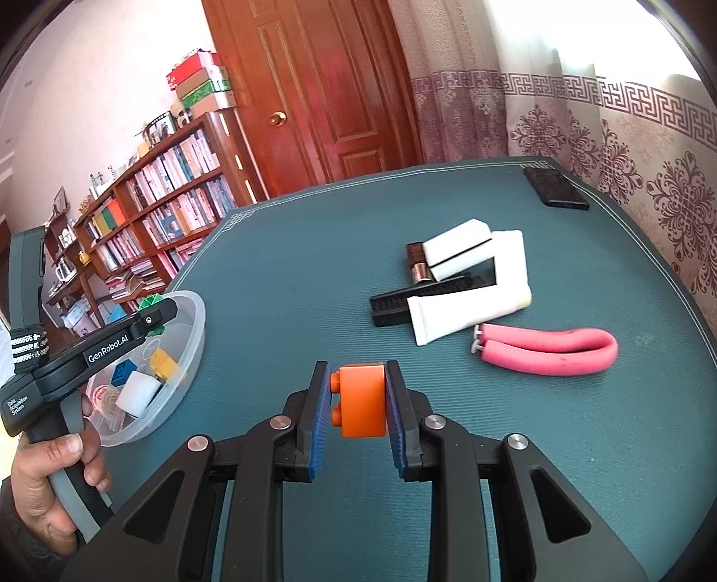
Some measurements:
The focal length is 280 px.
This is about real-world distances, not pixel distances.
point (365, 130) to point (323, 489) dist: 122.2cm
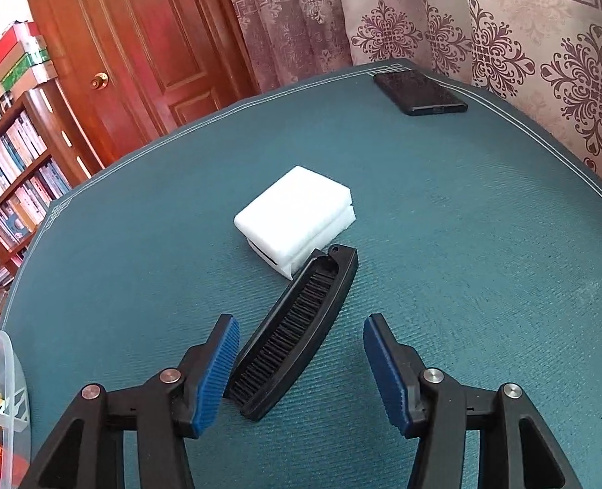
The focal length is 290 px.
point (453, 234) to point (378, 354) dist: 10.1cm
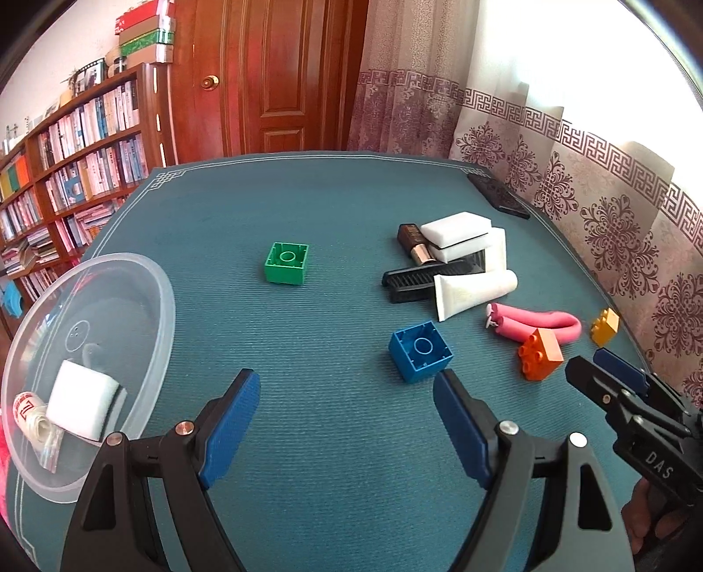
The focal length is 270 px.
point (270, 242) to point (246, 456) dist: 20.4cm
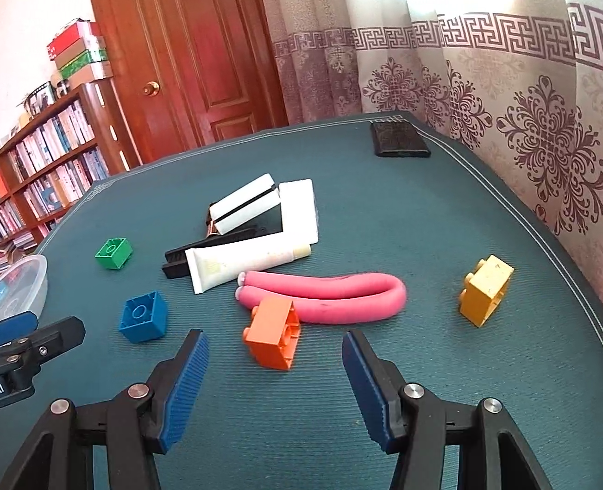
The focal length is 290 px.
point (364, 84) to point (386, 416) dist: 60.8cm
